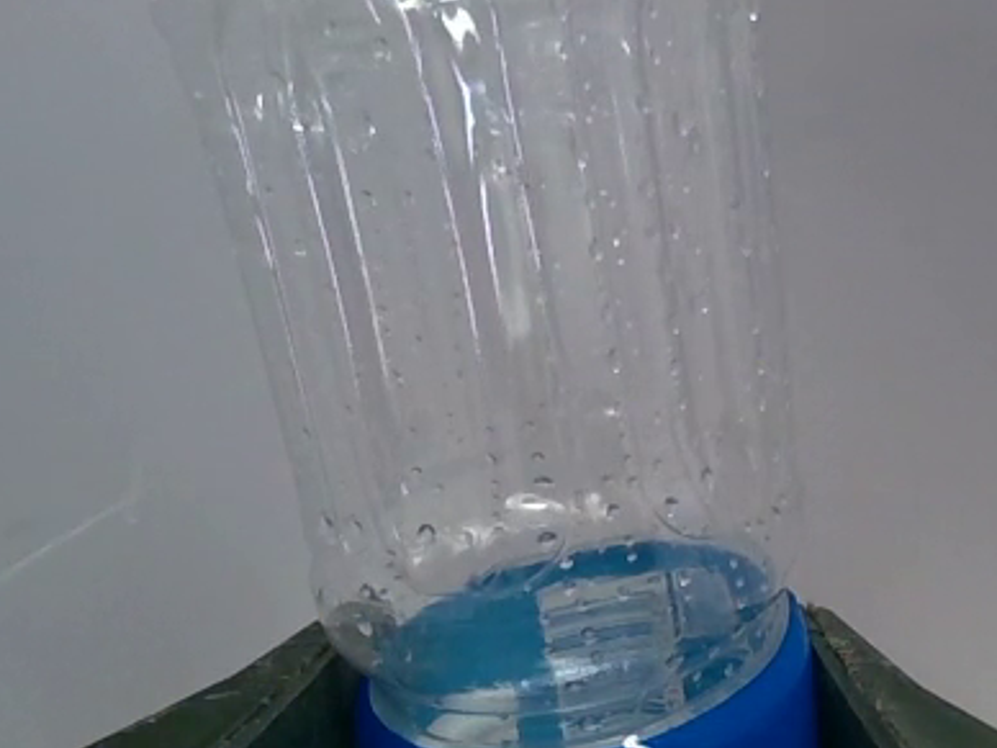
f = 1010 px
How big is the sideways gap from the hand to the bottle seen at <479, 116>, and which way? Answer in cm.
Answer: Roughly 1.8 centimeters left for the bottle seen at <479, 116>.
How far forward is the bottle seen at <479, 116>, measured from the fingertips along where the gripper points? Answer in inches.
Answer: Around 2.5 inches forward.
